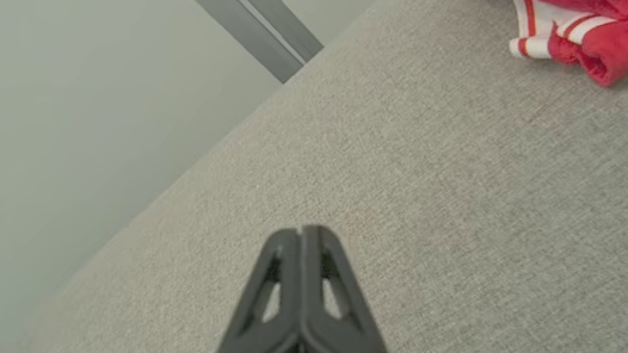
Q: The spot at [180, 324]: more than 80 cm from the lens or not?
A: No
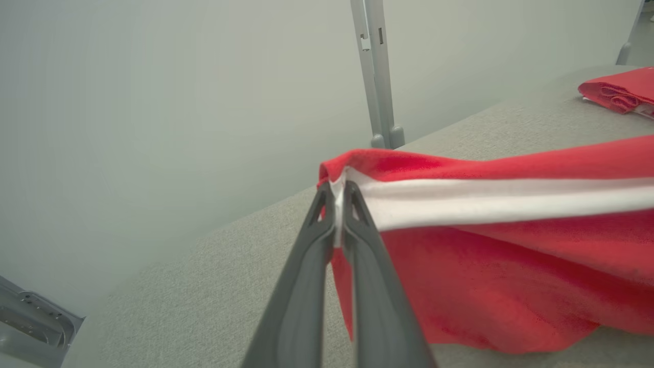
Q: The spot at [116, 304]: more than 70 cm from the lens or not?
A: No
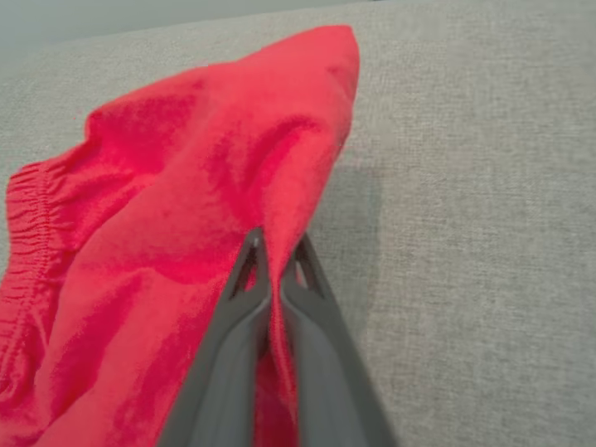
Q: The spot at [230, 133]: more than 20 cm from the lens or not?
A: No
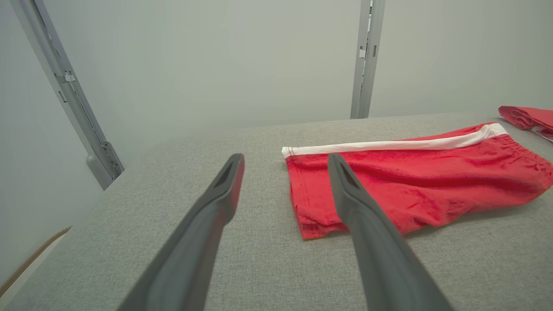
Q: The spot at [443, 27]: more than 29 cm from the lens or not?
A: Yes
